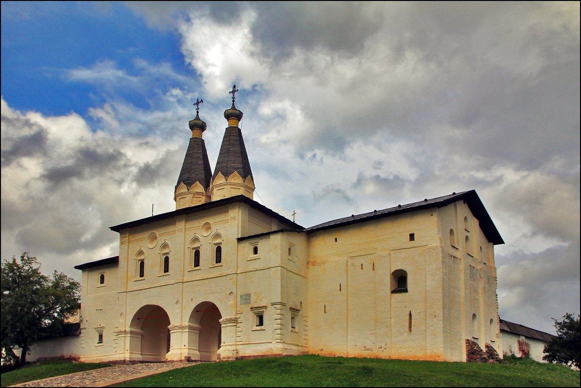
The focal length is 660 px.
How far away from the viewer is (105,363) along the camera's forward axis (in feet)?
123

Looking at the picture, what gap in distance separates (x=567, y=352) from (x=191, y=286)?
65.8 ft

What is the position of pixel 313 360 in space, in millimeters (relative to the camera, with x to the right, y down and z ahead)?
(1049, 7440, 29375)

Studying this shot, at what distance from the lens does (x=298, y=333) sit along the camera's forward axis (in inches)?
1348

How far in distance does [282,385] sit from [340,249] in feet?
39.4

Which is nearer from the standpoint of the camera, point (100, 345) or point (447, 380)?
point (447, 380)

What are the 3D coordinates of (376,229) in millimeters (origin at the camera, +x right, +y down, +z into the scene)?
(4476, 1841, 34250)

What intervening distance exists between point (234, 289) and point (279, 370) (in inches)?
312

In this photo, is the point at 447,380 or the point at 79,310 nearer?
the point at 447,380

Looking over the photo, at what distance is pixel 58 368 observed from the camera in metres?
33.9

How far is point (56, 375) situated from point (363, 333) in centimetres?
1548

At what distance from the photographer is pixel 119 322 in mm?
38688

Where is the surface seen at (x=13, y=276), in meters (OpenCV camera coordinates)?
(-16.57, 4.95, 39.31)

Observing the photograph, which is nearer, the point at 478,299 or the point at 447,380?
the point at 447,380

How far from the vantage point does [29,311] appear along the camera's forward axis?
127 feet

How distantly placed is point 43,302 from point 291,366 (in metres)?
19.0

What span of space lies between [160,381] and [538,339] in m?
25.9

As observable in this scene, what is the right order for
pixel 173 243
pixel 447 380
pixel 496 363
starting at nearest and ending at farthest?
pixel 447 380
pixel 496 363
pixel 173 243

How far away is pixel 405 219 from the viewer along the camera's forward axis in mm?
33344

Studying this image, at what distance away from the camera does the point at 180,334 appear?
117ft

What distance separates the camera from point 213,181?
132ft

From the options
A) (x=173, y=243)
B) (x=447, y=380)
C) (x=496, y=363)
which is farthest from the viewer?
(x=173, y=243)

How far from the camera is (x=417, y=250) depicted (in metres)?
32.5
